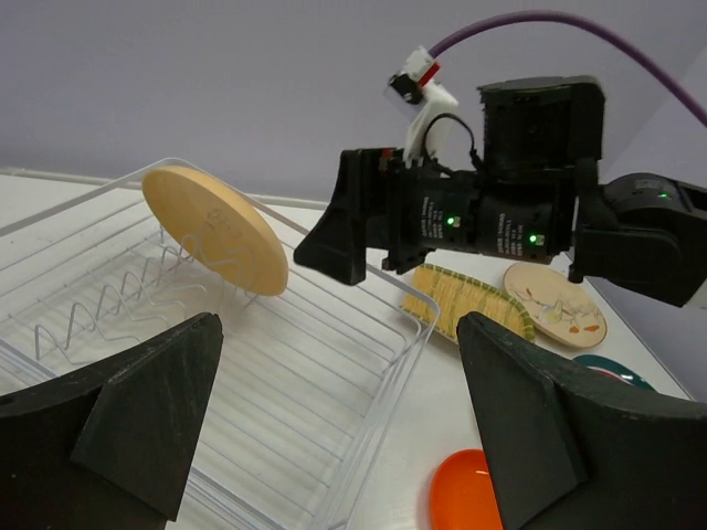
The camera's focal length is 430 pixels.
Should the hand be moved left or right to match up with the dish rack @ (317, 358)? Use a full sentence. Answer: In this image, the dish rack sits on the gripper's left.
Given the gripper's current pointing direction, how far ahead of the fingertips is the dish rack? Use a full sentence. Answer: Depth-wise, along the approach, the dish rack lies in front of the fingers by 17.5 centimeters.
